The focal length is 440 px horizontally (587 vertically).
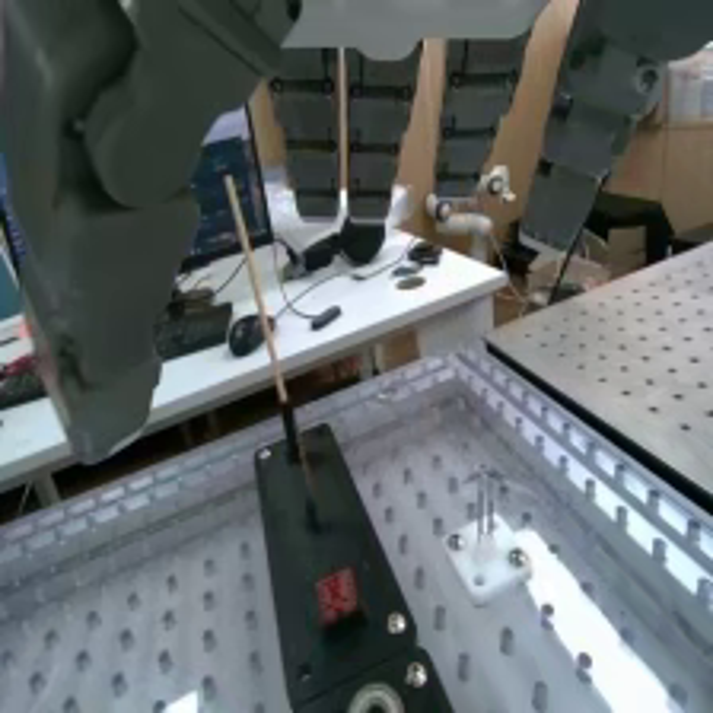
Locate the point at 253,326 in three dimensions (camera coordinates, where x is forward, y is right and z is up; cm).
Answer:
(76.8, -19.0, 3.8)

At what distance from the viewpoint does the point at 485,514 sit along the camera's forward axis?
0.281 meters

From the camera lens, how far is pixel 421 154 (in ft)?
8.908

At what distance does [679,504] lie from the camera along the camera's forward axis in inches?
10.16

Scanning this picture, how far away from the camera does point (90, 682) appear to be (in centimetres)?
24.2

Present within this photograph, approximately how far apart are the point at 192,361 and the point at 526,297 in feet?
7.032

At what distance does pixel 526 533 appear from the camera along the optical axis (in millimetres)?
264

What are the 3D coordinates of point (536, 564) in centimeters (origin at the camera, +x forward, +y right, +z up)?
(24.6, 9.9, -9.0)

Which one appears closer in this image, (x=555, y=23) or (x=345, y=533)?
(x=345, y=533)

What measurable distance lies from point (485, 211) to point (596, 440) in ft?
9.800

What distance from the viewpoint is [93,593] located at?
0.966ft

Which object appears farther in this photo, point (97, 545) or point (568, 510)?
point (97, 545)

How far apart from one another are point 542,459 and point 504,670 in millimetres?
136

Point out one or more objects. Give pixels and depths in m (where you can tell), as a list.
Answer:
- screen (227, 198)
- small red block (335, 596): 0.228 m
- black mouse (249, 335): 0.758 m

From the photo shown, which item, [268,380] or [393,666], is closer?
[393,666]

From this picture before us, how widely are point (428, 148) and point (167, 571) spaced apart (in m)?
2.708

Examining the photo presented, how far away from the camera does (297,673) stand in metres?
0.215

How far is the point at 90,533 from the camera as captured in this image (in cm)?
34.8
